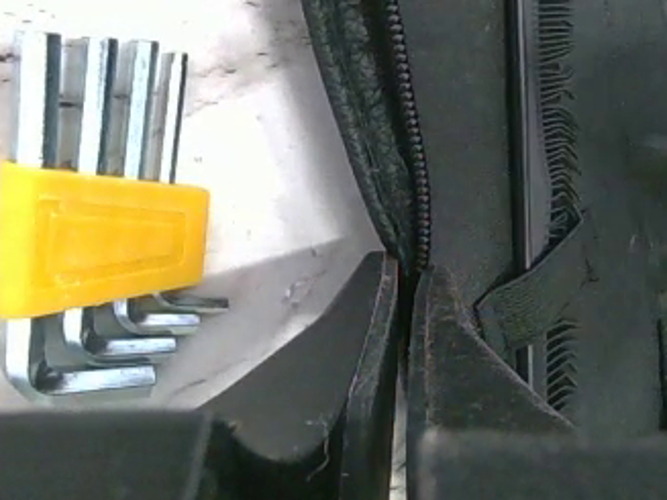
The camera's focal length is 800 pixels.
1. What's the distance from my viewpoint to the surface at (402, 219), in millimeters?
I'd say 142 mm.
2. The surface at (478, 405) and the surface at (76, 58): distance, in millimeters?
Around 84 mm, point to point.
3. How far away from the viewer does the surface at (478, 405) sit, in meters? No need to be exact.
Maybe 0.08 m.
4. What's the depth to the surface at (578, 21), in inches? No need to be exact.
About 7 in from the camera.
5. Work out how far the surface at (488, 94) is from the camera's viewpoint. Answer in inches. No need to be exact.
It's 6 in away.
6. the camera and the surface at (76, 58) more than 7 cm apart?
Yes
